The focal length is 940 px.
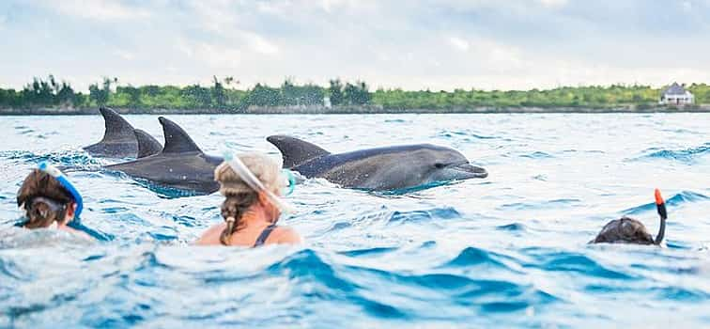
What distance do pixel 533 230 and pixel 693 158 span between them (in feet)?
32.8

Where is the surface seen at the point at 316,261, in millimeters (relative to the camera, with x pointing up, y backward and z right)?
(-593, -5746, -232)

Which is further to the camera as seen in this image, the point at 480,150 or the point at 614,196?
the point at 480,150

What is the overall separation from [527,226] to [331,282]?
366 centimetres

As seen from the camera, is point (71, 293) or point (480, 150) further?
point (480, 150)

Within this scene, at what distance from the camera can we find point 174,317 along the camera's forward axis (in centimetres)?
457

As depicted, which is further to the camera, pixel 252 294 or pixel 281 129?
pixel 281 129

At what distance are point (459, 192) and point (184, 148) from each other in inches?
150

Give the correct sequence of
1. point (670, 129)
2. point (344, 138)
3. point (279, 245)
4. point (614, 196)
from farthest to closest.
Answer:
point (670, 129)
point (344, 138)
point (614, 196)
point (279, 245)

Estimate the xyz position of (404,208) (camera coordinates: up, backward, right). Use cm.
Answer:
(-45, -967, 51)

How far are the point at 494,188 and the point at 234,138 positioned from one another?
1867cm

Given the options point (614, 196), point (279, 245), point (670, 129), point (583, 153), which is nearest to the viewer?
point (279, 245)

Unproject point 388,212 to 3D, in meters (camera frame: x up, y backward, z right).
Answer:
(-0.48, -9.33, 0.33)

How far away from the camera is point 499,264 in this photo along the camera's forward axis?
6266mm

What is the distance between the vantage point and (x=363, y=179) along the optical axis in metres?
11.6

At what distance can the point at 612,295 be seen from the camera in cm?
549

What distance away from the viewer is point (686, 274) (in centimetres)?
596

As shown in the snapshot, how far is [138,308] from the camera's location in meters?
4.73

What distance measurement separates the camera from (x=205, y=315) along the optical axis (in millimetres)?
4559

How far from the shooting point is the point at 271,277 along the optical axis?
527cm

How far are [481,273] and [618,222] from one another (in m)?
1.40

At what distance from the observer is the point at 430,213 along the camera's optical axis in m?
9.33

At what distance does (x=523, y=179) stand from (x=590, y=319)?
8550mm
